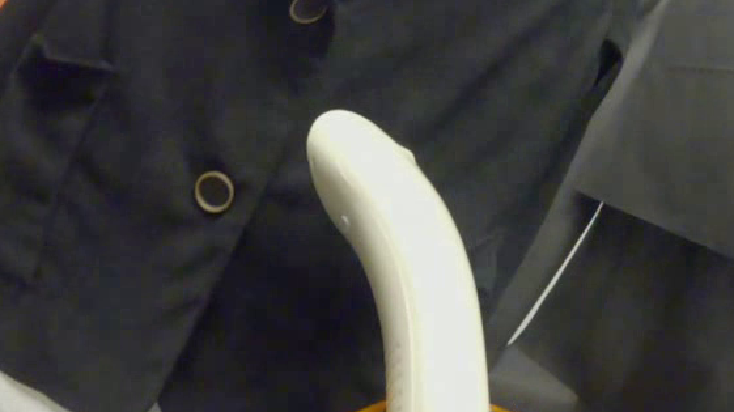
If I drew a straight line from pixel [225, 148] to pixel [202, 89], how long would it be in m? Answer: around 0.041 meters
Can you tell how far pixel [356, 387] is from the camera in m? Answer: around 0.266 meters
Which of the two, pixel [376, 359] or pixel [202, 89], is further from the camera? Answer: pixel [376, 359]
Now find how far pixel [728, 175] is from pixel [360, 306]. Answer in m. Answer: around 0.603 meters
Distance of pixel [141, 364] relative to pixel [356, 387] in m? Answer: around 0.147 meters
